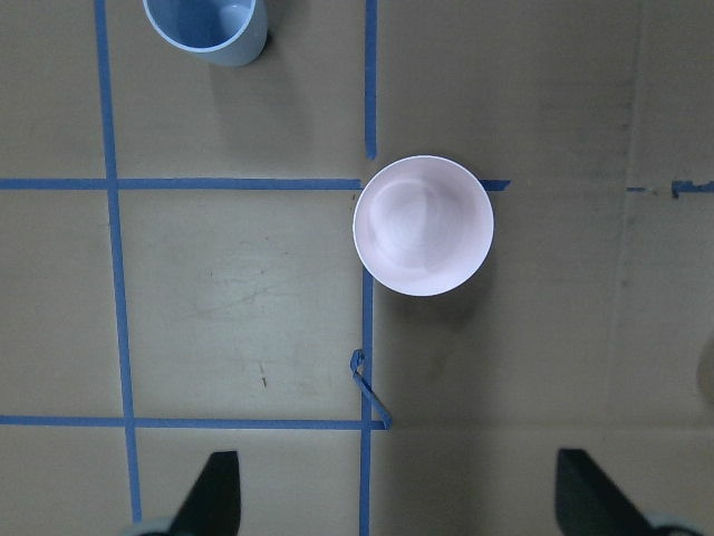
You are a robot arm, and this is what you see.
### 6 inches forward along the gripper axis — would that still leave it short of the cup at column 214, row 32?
yes

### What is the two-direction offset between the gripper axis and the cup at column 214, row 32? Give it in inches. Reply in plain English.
To face the cup at column 214, row 32 head-on, the hand should translate 5.6 inches to the left and 9.2 inches up.

